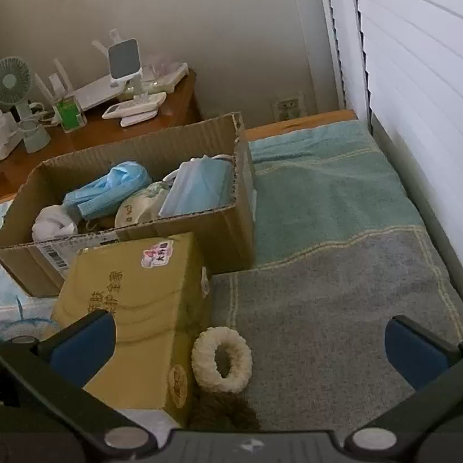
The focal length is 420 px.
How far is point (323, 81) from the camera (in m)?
0.994
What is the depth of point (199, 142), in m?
0.396
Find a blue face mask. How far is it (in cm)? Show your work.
Position in the image: (98, 197)
Edges: (78, 210), (147, 171)
Apparent size = √((147 - 78)² + (210 - 171)²) = 79 px
Real size ≈ 7.5 cm
Depth = focal length × real size / apparent size = 420 × 7.5 / 79 = 39.9 cm
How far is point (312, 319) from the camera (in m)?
0.265
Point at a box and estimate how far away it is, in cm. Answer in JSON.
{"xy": [39, 266], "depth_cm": 32.4}
